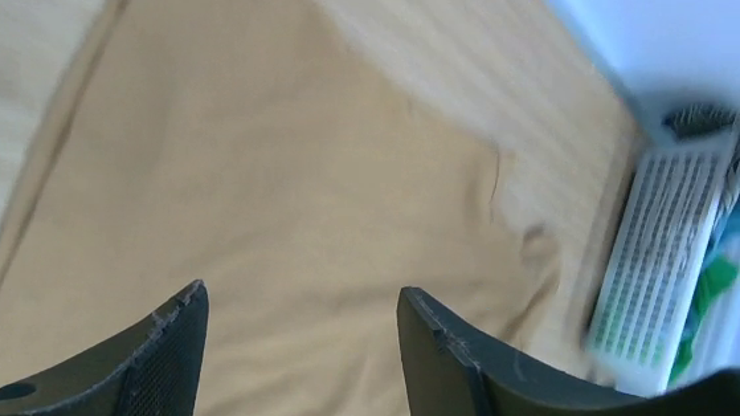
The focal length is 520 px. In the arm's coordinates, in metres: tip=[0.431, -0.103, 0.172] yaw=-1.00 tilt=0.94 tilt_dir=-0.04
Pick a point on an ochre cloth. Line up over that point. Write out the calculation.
Ochre cloth: pixel (241, 155)
Where the gripper would land: (121, 225)
Gap right in the image ≈ 0.071 m
Gap up in the image ≈ 0.035 m
Image right, in the arm's axes = (cos(yaw), sin(yaw)) = (cos(-1.00), sin(-1.00)) = (0.540, -0.841)
Image up, in the arm's axes = (-sin(yaw), cos(yaw)) = (0.841, 0.540)
Move = gap right · image right + gap up · image up = 0.071 · (0.540, -0.841) + 0.035 · (0.841, 0.540) = (0.068, -0.041) m
Target = tip + move = (0.431, -0.103) + (0.068, -0.041) = (0.499, -0.144) m
Length of the move = √(0.068² + (-0.041)²) = 0.079 m
Already lined up (within 0.02 m)? 0.079 ≥ 0.02, so no
